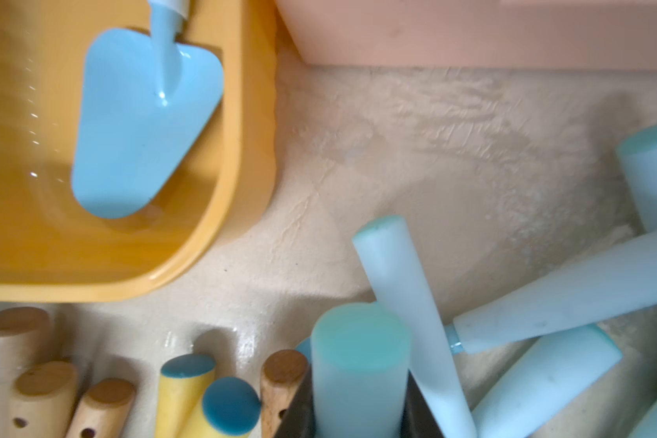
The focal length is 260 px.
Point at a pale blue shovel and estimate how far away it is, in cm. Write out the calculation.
Location: (153, 80)
Endpoints: (82, 101), (210, 116)
Span in pixels = √((210 - 82)² + (116 - 101)²) = 129 px
Physical span ≈ 6.3 cm
Depth = focal length × physical span / span in pixels = 260 × 6.3 / 129 = 12.7 cm
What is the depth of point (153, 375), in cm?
15.9
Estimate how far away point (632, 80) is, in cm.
13.5
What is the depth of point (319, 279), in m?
0.150
